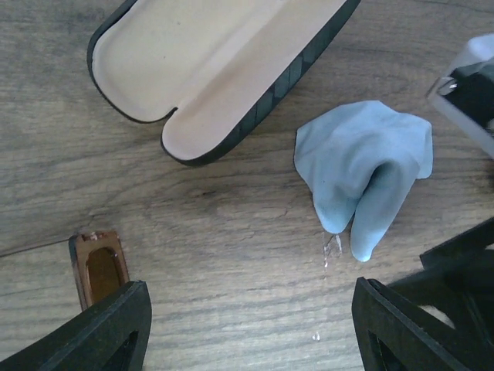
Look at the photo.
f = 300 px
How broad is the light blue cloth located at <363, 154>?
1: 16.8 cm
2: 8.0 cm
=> 2: 8.0 cm
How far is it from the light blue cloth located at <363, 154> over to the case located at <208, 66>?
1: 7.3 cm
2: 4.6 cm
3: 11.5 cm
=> 3: 11.5 cm
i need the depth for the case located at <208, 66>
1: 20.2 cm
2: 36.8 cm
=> 1: 20.2 cm
